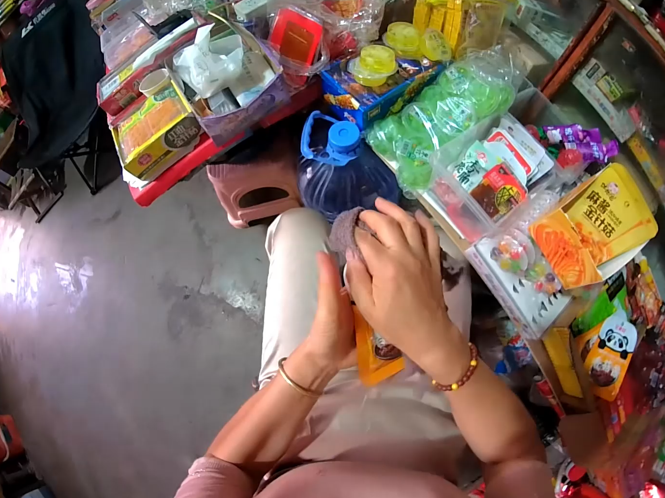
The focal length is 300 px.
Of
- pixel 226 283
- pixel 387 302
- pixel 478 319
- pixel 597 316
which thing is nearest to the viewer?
pixel 387 302

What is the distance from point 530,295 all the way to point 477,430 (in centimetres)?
27.2

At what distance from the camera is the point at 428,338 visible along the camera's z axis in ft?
0.773

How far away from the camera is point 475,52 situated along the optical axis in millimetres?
448

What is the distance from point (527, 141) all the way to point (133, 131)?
723 mm

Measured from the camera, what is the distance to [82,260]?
3.372ft

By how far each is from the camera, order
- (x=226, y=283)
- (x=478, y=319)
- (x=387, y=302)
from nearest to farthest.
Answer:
1. (x=387, y=302)
2. (x=478, y=319)
3. (x=226, y=283)

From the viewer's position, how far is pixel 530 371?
687mm

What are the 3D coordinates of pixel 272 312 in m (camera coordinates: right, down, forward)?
(-0.101, 0.106, 0.492)

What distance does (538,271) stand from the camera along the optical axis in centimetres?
37.5

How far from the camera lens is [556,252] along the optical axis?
31.7 centimetres

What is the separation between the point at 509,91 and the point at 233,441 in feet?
2.154

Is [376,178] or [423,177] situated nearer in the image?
[423,177]

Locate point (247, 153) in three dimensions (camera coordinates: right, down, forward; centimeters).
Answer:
(-22.5, -25.4, 74.0)

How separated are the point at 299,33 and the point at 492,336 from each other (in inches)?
38.53

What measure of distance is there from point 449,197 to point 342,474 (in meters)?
0.437

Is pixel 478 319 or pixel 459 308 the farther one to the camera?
pixel 478 319

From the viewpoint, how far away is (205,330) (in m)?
0.916

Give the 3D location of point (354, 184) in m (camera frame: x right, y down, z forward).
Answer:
(0.044, -0.128, 0.585)

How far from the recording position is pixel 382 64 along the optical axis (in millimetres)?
435

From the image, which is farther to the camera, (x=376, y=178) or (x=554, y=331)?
(x=376, y=178)

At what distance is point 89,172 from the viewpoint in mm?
1132

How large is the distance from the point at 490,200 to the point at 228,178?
25.24 inches
